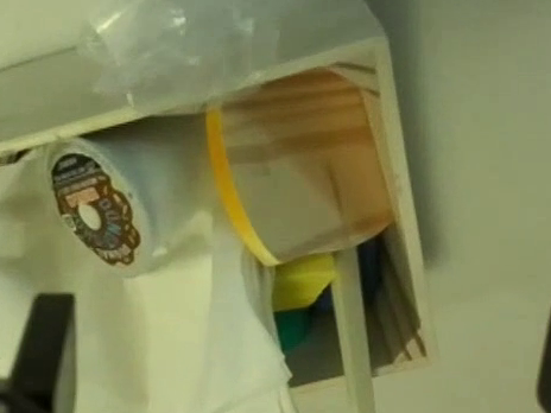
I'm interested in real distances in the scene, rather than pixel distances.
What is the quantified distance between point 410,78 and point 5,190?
0.16 m

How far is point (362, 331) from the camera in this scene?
313 millimetres

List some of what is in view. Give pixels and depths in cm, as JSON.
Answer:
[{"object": "small box", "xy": [43, 101], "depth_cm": 27.6}, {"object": "small cup", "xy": [95, 207], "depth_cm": 26.8}]

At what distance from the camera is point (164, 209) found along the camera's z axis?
270mm

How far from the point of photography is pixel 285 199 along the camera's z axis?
27.9 centimetres

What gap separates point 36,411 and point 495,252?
0.995 feet

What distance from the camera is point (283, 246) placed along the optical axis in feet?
0.90

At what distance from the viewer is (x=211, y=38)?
10.27 inches

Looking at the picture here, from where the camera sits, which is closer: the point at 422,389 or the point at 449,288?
the point at 449,288

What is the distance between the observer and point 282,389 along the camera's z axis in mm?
273

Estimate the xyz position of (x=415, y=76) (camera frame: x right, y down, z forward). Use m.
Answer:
(0.050, -0.048, 0.337)

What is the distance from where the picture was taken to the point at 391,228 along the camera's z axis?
1.067ft

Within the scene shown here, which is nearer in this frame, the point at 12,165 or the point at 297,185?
the point at 12,165

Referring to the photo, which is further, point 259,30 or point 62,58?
point 62,58

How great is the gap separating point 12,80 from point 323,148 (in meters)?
0.11

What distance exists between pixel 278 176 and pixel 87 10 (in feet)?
0.30

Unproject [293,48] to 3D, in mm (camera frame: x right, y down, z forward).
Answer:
(5, -46, 261)

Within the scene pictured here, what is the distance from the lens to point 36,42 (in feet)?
1.00
